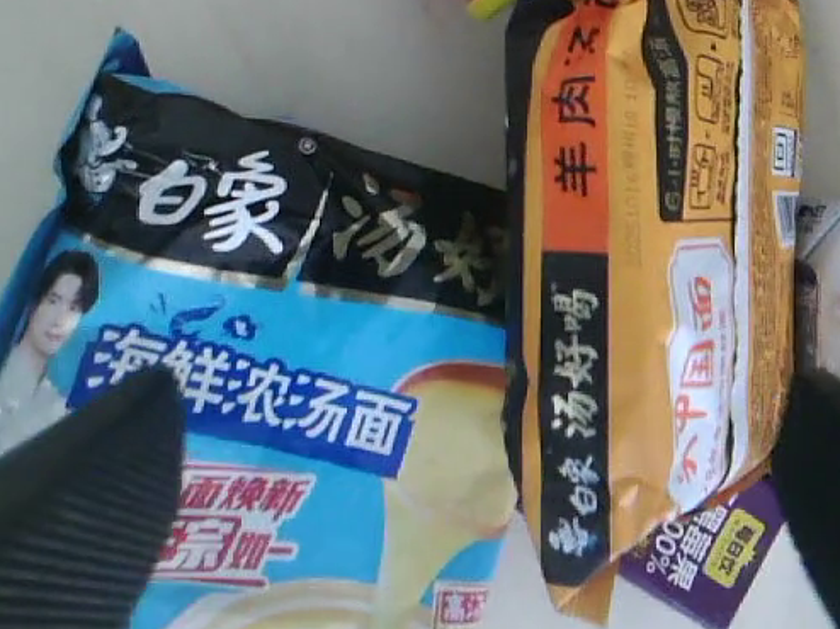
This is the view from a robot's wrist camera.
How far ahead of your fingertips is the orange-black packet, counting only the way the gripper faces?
The orange-black packet is 7.0 cm ahead.
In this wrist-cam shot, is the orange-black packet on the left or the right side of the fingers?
Right!
